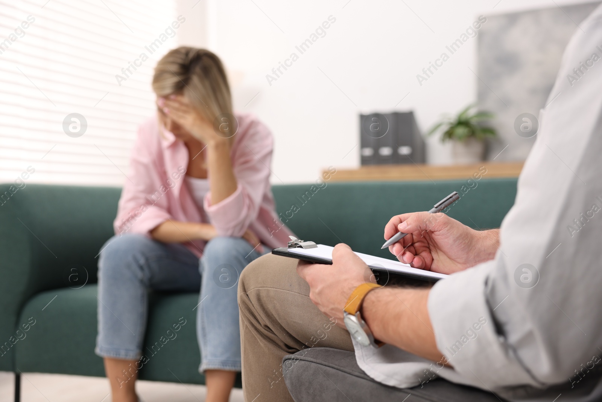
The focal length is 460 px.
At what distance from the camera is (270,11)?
125 inches

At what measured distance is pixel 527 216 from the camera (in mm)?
401

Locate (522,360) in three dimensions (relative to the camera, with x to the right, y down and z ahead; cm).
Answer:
(20, 14, 41)

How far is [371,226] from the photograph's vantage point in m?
1.50

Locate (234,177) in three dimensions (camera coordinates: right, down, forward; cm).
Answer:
(-20, -7, 137)

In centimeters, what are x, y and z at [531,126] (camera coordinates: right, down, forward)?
(128, -41, 254)

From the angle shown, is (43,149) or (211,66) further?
(43,149)

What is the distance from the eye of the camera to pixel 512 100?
2555 millimetres

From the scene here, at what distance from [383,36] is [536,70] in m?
0.90

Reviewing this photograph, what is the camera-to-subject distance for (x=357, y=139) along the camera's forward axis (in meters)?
2.95

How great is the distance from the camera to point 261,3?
3186 mm

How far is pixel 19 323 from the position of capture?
1.35 meters

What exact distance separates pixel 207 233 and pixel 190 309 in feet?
0.76

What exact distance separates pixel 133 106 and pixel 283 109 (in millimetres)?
969

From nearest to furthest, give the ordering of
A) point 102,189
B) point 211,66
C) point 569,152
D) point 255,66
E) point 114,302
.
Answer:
point 569,152, point 114,302, point 211,66, point 102,189, point 255,66

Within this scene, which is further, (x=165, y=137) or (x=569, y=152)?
(x=165, y=137)

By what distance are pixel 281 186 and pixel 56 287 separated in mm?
828

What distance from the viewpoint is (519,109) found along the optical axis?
8.33 ft

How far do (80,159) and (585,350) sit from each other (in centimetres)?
247

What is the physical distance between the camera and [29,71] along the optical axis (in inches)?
83.8

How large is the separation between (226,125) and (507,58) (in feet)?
6.08

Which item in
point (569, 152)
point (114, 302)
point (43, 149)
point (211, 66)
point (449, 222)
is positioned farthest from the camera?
point (43, 149)
